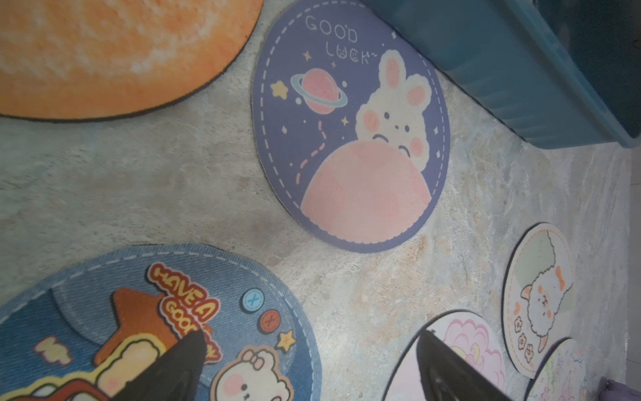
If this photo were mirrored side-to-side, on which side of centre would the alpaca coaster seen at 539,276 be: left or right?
Left
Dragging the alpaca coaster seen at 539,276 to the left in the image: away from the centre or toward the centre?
Toward the centre
